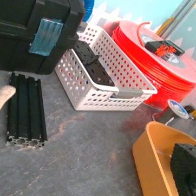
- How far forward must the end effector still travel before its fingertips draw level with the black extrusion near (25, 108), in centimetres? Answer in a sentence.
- The axial distance from the jaws to the black extrusion near (25, 108) is 24.1 centimetres.
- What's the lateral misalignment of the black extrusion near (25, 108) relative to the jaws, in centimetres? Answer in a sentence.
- The left-right offset of the black extrusion near (25, 108) with respect to the end effector is 8.2 centimetres to the left.
